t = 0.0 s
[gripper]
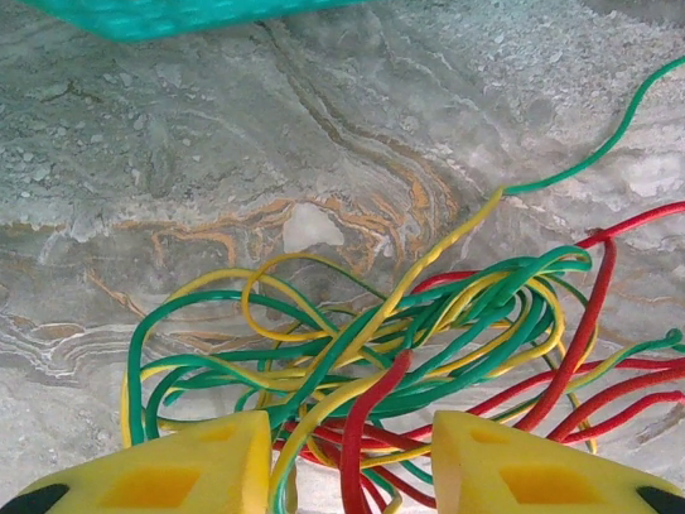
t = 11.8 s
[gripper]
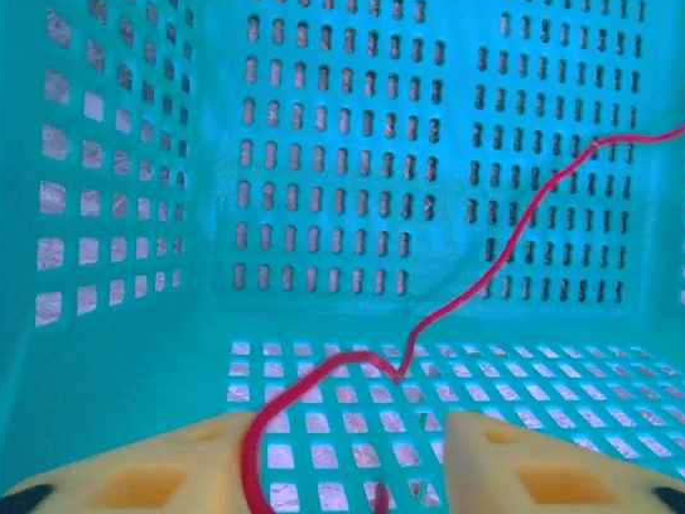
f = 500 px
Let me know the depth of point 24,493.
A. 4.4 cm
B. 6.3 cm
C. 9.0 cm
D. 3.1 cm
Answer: B
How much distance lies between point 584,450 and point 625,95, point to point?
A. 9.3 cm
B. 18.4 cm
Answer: B
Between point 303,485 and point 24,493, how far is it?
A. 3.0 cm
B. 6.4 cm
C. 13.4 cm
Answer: B
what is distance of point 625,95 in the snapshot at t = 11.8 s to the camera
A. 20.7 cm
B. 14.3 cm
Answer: A
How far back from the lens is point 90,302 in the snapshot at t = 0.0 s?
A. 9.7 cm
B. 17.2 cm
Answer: B
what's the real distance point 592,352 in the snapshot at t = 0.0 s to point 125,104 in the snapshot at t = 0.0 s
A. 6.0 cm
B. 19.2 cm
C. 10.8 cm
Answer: B
